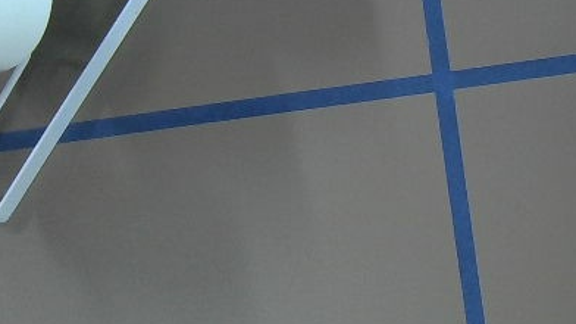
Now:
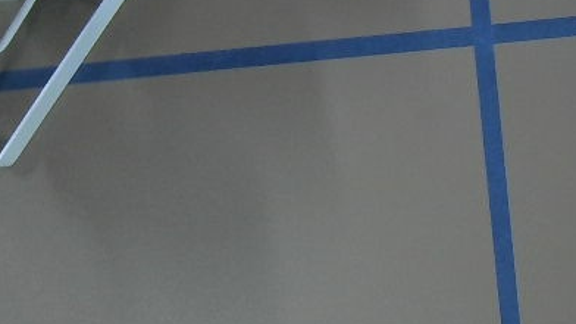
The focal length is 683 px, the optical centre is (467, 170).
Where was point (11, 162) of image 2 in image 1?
[5, 219]
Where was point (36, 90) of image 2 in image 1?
[27, 150]
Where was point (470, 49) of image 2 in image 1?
[432, 95]
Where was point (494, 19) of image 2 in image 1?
[453, 67]
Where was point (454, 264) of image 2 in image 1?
[425, 298]
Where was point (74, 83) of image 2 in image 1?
[62, 142]
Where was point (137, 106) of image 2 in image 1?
[122, 161]
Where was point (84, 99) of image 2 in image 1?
[72, 156]
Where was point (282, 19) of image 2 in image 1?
[255, 75]
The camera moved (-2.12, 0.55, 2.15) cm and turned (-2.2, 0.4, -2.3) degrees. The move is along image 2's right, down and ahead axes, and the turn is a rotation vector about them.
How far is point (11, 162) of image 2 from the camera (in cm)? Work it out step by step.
Same point in image 1: (5, 219)
Lens distortion: small
With the camera's turn undone = (5, 219) rotated by (2.2, -0.4, 2.3) degrees = (-2, 174)
Parallax in x = -2 − 11 = -13 px
Pixels from centre = -2 − 467 = -469 px
Depth = (focal length × move right − pixels from centre × move ahead) ÷ parallax = (683 × (-2.12) − (-469) × 2.15) ÷ (-13) = (-1447.96 − (-1008.35)) ÷ (-13) = -439.61 ÷ (-13) = 33.8 cm
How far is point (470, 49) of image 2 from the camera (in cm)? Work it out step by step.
Same point in image 1: (432, 95)
Lens distortion: small
With the camera's turn undone = (432, 95) rotated by (2.2, -0.4, 2.3) degrees = (431, 67)
Parallax in x = 431 − 470 = -39 px
Pixels from centre = 431 − 467 = -36 px
Depth = (focal length × move right − pixels from centre × move ahead) ÷ parallax = (683 × (-2.12) − (-36) × 2.15) ÷ (-39) = (-1447.96 − (-77.4)) ÷ (-39) = -1370.56 ÷ (-39) = 35.1 cm
